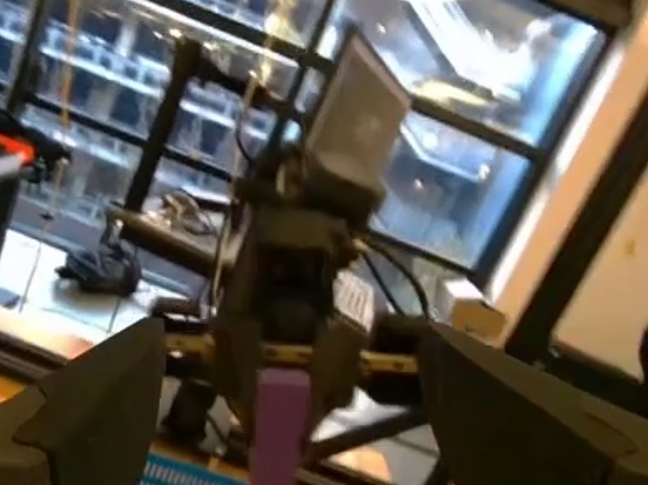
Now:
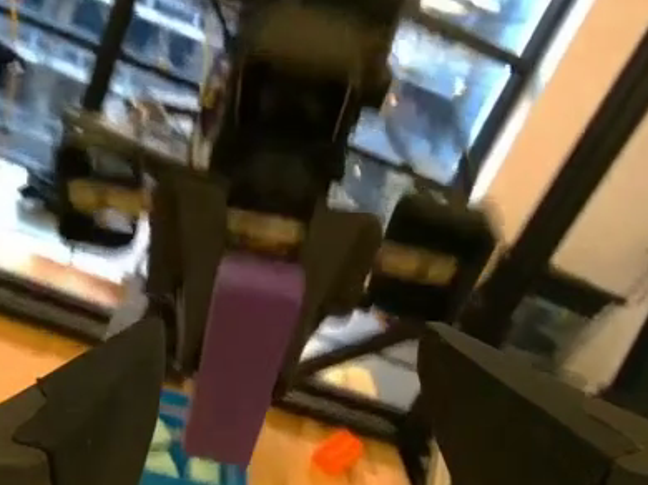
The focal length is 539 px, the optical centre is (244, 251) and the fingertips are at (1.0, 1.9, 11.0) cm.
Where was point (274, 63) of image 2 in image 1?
[279, 247]
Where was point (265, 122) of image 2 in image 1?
[278, 281]
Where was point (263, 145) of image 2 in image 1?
[279, 294]
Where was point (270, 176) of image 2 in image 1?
[286, 313]
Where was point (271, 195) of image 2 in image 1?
[288, 325]
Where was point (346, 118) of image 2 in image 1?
[328, 275]
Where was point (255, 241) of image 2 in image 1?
[279, 358]
